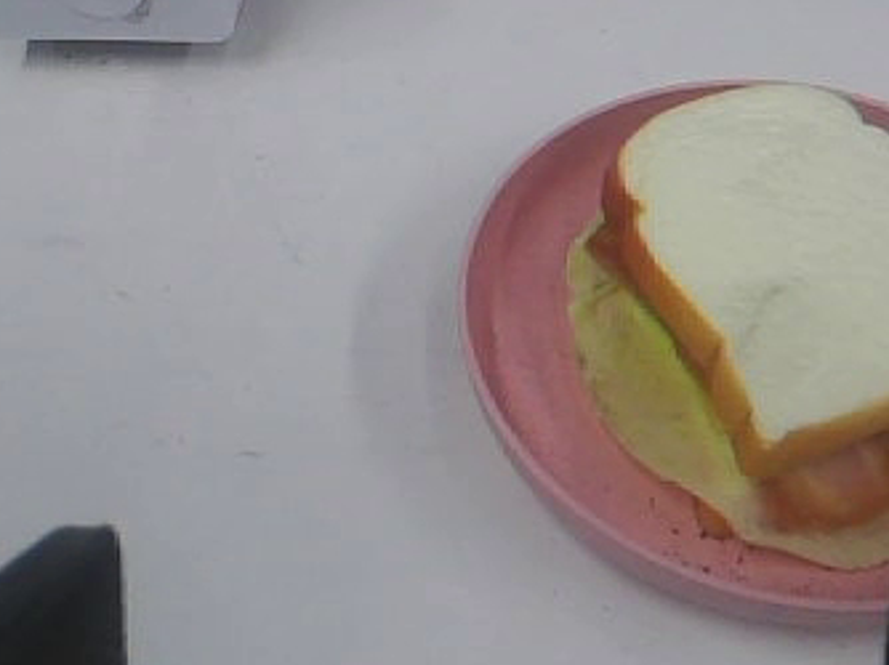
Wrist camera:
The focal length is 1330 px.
the round pink plate seen at (523,341) sideways correction ... right: 10 millimetres
the round pink plate seen at (523,341) along-axis offset from the gripper tips ... 301 millimetres
